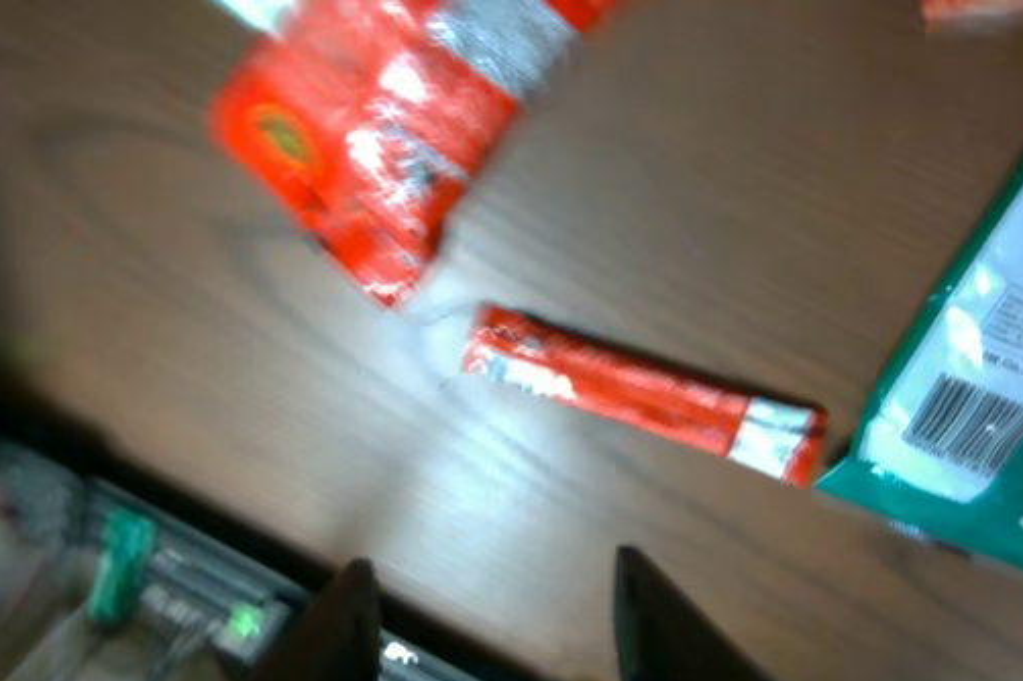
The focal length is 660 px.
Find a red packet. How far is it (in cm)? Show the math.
Pixel: (763, 431)
Opposite edges: (470, 334), (819, 451)
Span in the image = √((819 - 470)² + (451 - 334)²) = 368 px
Real span ≈ 16.1 cm
Depth = focal length · real span / span in the image = 660 · 16.1 / 368 = 28.9 cm
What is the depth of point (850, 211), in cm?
24.7
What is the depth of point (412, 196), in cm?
26.3
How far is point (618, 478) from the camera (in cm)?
31.5
